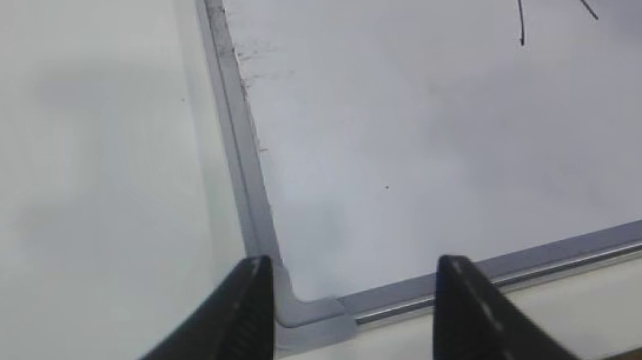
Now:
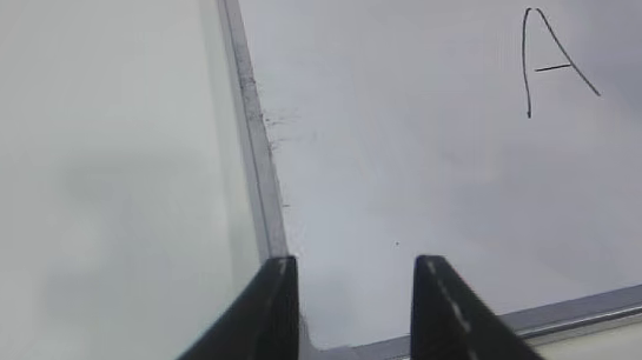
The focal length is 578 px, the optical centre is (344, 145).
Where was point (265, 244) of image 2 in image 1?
[242, 192]
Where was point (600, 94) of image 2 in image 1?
[597, 17]
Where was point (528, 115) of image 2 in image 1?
[521, 41]
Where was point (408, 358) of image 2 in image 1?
[393, 306]
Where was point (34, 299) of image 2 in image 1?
[0, 257]
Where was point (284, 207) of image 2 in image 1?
[261, 151]
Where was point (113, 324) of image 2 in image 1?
[86, 280]
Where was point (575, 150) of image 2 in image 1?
[569, 80]
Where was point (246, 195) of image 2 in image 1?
[220, 139]
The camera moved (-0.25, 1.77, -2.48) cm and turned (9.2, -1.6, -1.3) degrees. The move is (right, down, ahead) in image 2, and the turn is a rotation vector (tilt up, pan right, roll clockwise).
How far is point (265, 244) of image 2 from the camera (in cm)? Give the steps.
In image 1: (242, 192)
Lens distortion: small
With the camera's turn undone = (242, 192) rotated by (-9.2, 1.6, 1.3) degrees = (254, 285)
Shift in y = 285 - 244 = 41 px
Pixels from centre = 285 - 145 = 140 px
Depth = (focal length * move down - pixels from centre * move ahead) / shift = (578 * 1.77 - 140 * (-2.48)) / 41 = (1023.06 - (-347.2)) / 41 = 1370.26 / 41 = 33.4 cm
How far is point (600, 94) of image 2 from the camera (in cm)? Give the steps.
In image 1: (597, 17)
Lens distortion: small
With the camera's turn undone = (597, 17) rotated by (-9.2, 1.6, 1.3) degrees = (613, 117)
Shift in y = 117 - 94 = 23 px
Pixels from centre = 117 - 145 = -28 px
Depth = (focal length * move down - pixels from centre * move ahead) / shift = (578 * 1.77 - (-28) * (-2.48)) / 23 = (1023.06 - 69.44) / 23 = 953.62 / 23 = 41.5 cm
